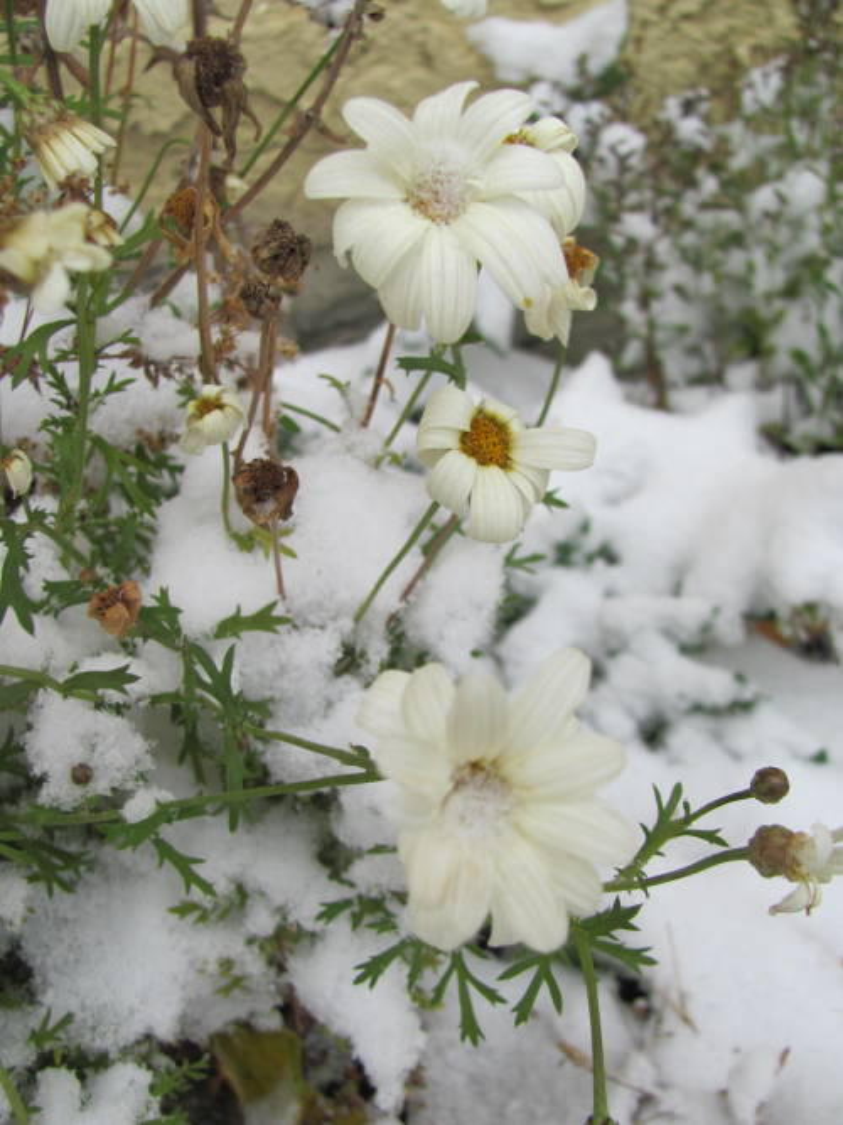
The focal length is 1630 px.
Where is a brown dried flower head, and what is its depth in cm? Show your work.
Location: (216, 86)
Opposite edges: (199, 39), (233, 161)
Size in pixels = √((233 − 199)² + (161 − 39)²) = 127 px
Physical size ≈ 2.6 cm
Depth = focal length × physical size ÷ size in pixels = 1630 × 2.6 ÷ 127 = 33.4 cm
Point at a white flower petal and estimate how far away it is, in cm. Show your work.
Location: (526, 898)
Opposite edges: (508, 834), (542, 952)
Size in pixels = √((542 − 508)² + (952 − 834)²) = 123 px
Physical size ≈ 2.3 cm
Depth = focal length × physical size ÷ size in pixels = 1630 × 2.3 ÷ 123 = 30.5 cm
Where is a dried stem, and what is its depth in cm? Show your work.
Location: (201, 260)
Opposite edges: (201, 125), (208, 382)
Size in pixels = √((208 − 201)² + (382 − 125)²) = 257 px
Physical size ≈ 6.1 cm
Depth = focal length × physical size ÷ size in pixels = 1630 × 6.1 ÷ 257 = 38.7 cm
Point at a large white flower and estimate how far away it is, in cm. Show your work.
Location: (496, 802)
Opposite edges: (442, 667), (543, 950)
Size in pixels = √((543 − 442)² + (950 − 667)²) = 300 px
Physical size ≈ 5.6 cm
Depth = focal length × physical size ÷ size in pixels = 1630 × 5.6 ÷ 300 = 30.4 cm
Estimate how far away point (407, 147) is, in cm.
34.3
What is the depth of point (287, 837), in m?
0.460
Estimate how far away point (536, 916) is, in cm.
29.7
